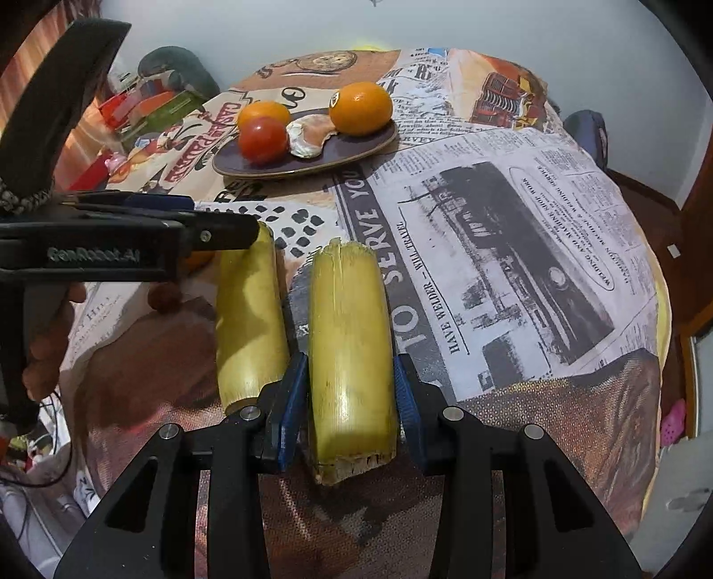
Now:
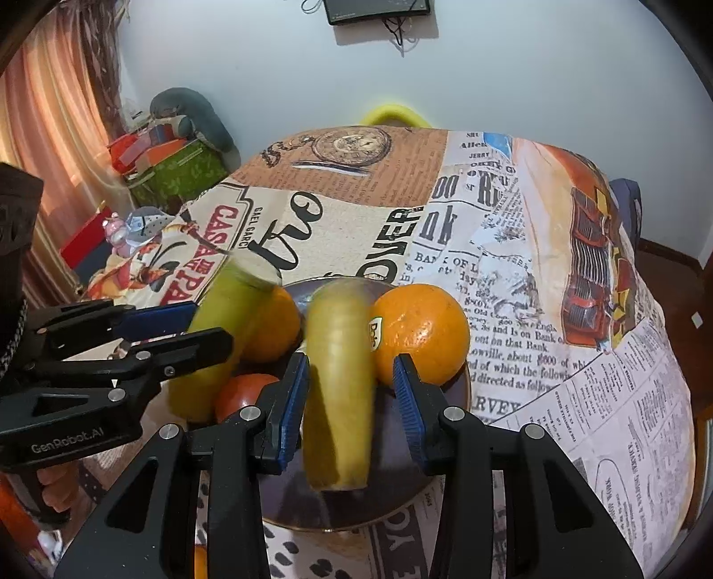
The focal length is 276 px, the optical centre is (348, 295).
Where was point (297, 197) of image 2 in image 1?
[286, 90]
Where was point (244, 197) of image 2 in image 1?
[245, 97]
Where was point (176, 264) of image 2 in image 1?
[194, 135]
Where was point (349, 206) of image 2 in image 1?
[324, 91]
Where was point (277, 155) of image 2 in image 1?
[269, 71]
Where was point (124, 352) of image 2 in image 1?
[153, 181]
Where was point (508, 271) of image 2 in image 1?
[430, 101]
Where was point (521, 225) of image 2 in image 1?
[444, 84]
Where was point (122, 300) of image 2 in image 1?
[151, 160]
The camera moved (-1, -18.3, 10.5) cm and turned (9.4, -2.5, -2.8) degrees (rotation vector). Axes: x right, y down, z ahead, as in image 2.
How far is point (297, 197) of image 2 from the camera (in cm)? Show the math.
Same point in image 1: (286, 90)
Lens distortion: too large to triangulate
Depth: about 36.2 cm
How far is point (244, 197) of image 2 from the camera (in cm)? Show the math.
Same point in image 1: (245, 97)
Lens distortion: too large to triangulate
Depth: about 38.6 cm
